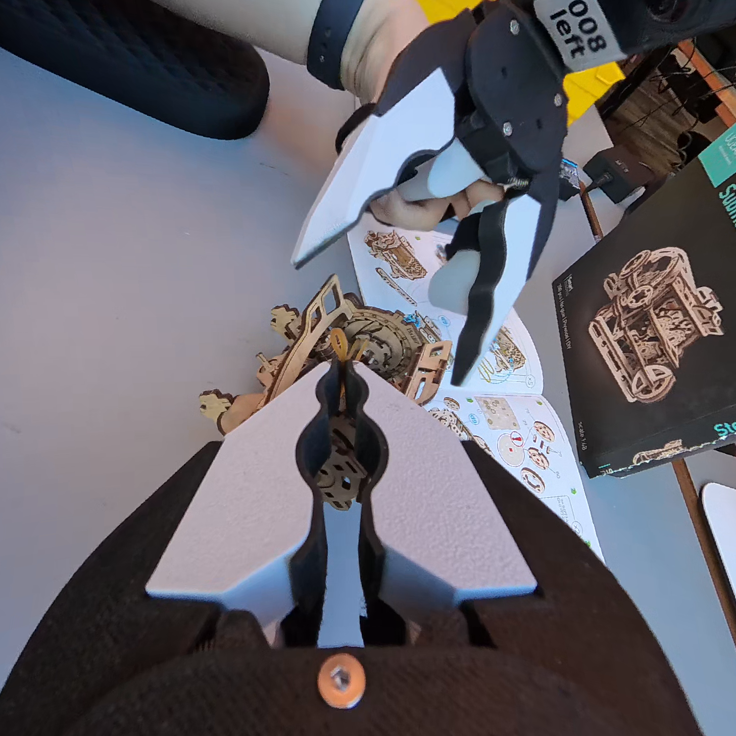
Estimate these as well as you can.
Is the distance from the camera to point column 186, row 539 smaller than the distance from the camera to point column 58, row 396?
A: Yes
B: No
A
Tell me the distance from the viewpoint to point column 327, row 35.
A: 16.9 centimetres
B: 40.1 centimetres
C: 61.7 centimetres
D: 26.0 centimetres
D
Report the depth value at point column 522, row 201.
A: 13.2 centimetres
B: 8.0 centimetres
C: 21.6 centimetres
C
